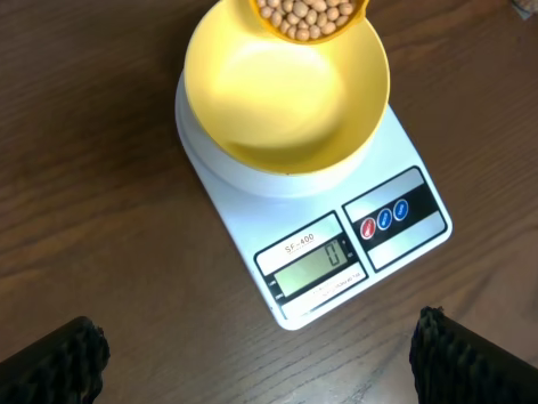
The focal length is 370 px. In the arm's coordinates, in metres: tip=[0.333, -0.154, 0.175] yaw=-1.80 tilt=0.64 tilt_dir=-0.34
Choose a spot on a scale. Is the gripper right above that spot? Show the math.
Scale: pixel (348, 247)
Where the gripper would land: (236, 296)
Offset right in the picture ≈ 0.079 m
Offset up in the picture ≈ 0.037 m
Picture right, in the arm's axes = (cos(yaw), sin(yaw)) = (cos(-1.80), sin(-1.80)) = (-0.227, -0.974)
Picture up, in the arm's axes = (-sin(yaw), cos(yaw)) = (0.974, -0.227)
Move = offset right × picture right + offset up × picture up = 0.079 × (-0.227, -0.974) + 0.037 × (0.974, -0.227) = (0.018, -0.085) m
Target = tip + move = (0.333, -0.154) + (0.018, -0.085) = (0.351, -0.239) m
Length of the move = √(0.018² + (-0.085)²) = 0.087 m
Lined up (within 0.02 m)? 0.087 ≥ 0.02, so no
